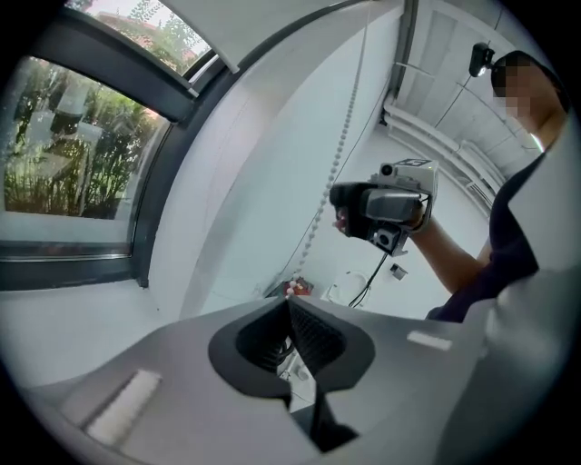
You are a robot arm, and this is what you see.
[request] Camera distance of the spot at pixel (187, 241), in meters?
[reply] 0.277
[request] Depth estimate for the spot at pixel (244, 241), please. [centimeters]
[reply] 37.6
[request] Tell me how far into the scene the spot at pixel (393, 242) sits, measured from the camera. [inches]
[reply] 6.9
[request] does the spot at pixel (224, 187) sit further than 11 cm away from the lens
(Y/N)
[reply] Y
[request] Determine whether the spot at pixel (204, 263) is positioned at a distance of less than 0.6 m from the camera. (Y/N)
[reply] Y
